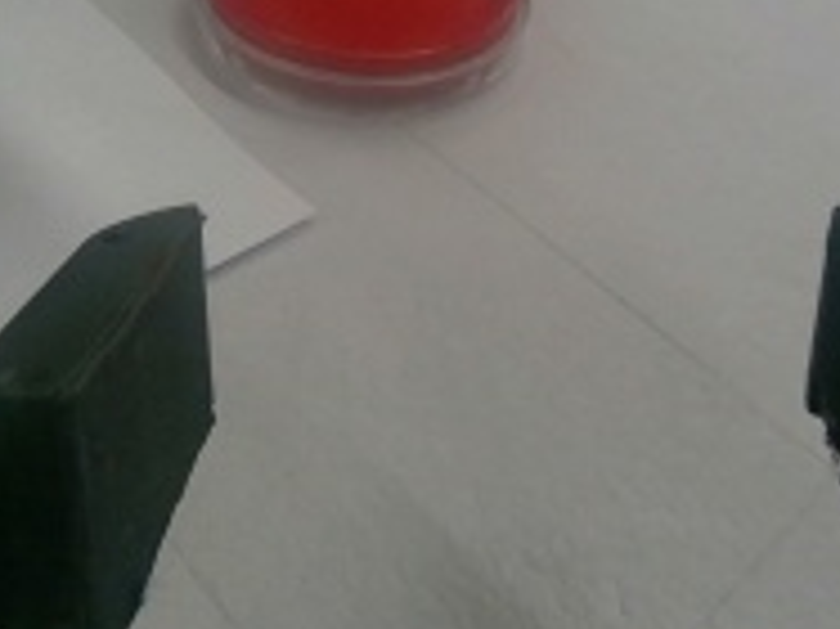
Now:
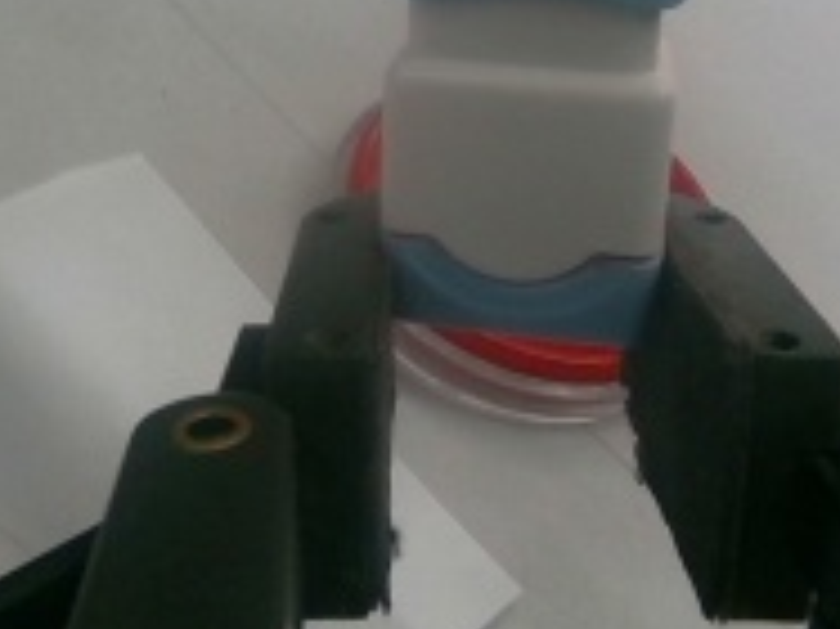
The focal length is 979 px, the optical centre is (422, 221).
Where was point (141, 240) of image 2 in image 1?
[52, 23]
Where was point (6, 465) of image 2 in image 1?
out of view
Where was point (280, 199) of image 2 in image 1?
out of view
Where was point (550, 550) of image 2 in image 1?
[350, 195]
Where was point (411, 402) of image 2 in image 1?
[251, 110]
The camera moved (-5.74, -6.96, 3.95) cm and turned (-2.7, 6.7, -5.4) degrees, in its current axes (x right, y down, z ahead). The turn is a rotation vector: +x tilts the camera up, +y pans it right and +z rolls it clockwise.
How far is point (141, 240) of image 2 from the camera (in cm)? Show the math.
Same point in image 1: (52, 23)
Lens distortion: small
Corrected for the turn = (52, 23) rotated by (2.7, -6.7, 5.4) degrees = (-66, -79)
Shift in y = -79 - 240 = -319 px
Pixels from centre = -79 - 221 = -300 px
Depth = (focal length × move down - pixels from centre × move ahead) / shift = (979 × (-6.96) - (-300) × 3.95) / (-319) = (-6813.84 - (-1185)) / (-319) = -5628.84 / (-319) = 17.6 cm
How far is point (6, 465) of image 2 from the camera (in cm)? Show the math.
Same point in image 1: out of view, so can't triangulate
Depth ≈ 14.2 cm
